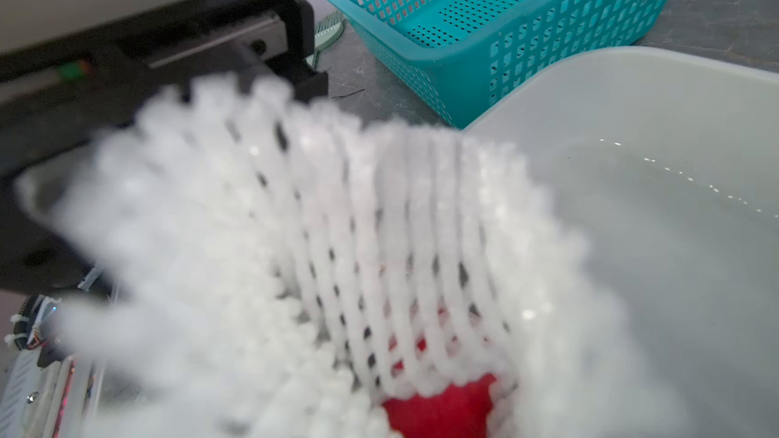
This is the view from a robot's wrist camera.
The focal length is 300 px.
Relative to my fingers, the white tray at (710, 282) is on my right.
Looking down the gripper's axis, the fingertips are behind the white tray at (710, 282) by 0.064 m.
